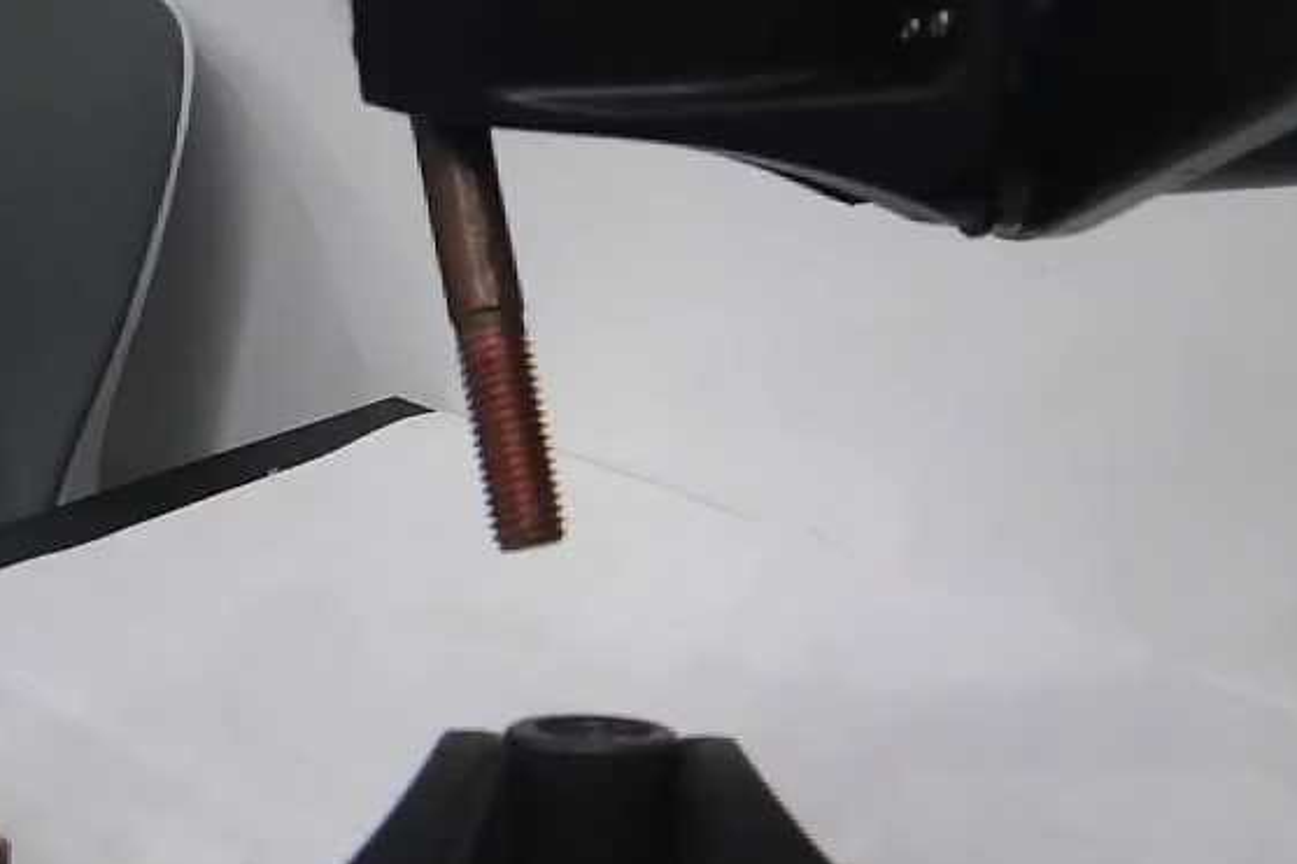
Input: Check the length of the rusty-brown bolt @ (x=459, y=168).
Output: ~48 millimetres
